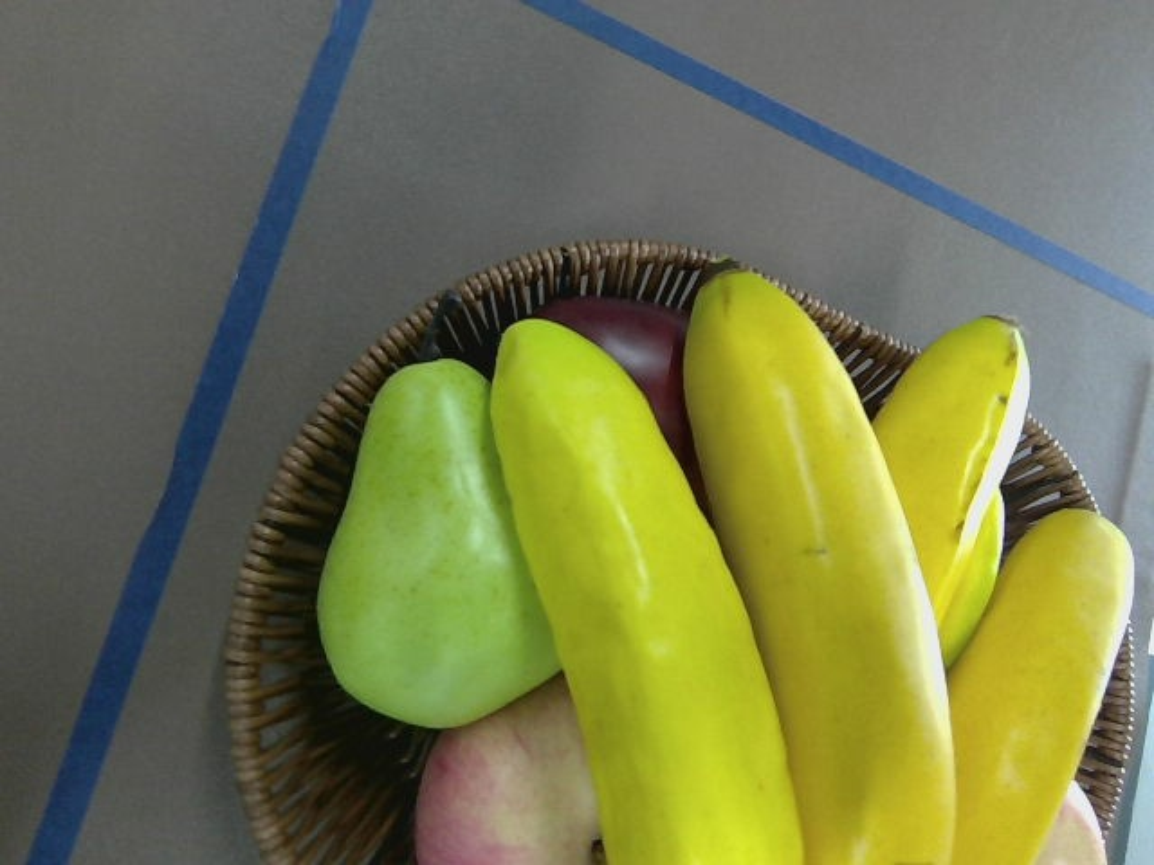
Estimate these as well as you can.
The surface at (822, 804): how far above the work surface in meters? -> 0.119
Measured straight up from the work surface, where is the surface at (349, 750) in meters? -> 0.018
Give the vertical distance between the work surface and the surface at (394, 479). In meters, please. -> 0.061
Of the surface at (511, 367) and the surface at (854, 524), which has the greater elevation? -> surface at (854, 524)
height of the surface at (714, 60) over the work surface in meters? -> 0.000
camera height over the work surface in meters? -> 0.264
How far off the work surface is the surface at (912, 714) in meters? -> 0.125
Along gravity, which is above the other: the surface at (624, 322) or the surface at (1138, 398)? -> surface at (624, 322)
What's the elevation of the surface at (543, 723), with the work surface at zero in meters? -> 0.069
